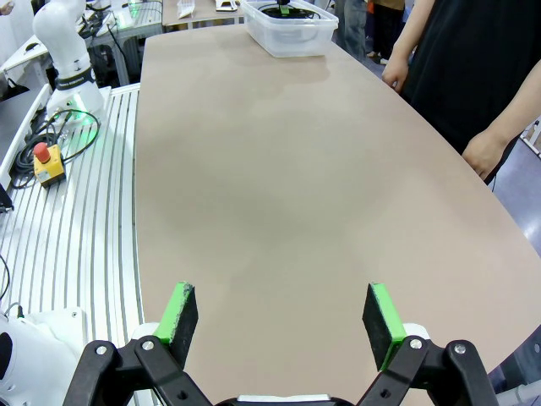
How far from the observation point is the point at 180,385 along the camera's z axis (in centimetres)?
7.1

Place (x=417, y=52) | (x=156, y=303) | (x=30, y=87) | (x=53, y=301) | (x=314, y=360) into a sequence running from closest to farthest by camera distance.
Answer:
(x=314, y=360)
(x=156, y=303)
(x=53, y=301)
(x=417, y=52)
(x=30, y=87)

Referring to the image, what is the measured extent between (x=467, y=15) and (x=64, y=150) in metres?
1.100

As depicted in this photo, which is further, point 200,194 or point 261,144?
point 261,144

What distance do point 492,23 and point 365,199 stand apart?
53.5cm

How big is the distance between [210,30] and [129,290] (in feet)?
2.949

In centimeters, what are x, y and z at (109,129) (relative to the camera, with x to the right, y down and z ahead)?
(-46.8, -23.4, 77.9)

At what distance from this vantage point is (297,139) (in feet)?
1.718

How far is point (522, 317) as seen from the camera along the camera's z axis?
1.021 ft

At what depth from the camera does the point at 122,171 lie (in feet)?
2.200

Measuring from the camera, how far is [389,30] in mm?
2783

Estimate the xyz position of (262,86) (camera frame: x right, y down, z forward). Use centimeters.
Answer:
(-1.9, -27.7, 64.6)

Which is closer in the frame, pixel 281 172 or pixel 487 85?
pixel 281 172

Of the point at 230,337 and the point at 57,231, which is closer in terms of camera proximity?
the point at 230,337

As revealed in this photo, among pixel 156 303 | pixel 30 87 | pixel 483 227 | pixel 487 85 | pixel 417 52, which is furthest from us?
pixel 30 87

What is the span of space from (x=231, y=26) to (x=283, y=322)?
102.5cm

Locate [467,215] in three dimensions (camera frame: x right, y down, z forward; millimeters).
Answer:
(320, 7, 429)

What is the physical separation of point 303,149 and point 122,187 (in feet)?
1.361

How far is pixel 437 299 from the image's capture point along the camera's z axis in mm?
337

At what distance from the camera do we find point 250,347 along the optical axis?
0.300 m

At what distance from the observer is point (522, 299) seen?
12.97 inches

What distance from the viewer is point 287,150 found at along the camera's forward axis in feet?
1.656

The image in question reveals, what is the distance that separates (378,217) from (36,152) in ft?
2.413
